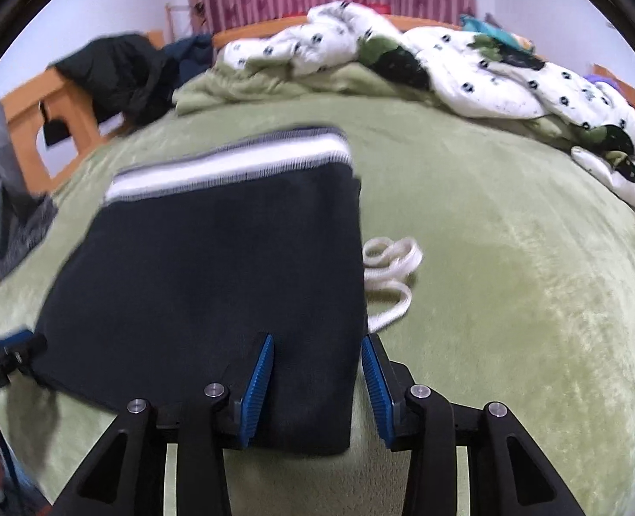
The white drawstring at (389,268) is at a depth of 7.0 inches.
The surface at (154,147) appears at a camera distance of 20.0 inches.
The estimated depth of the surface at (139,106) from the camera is 24.6 inches.
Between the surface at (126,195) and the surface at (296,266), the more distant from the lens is the surface at (126,195).
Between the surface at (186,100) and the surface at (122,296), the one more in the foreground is the surface at (122,296).
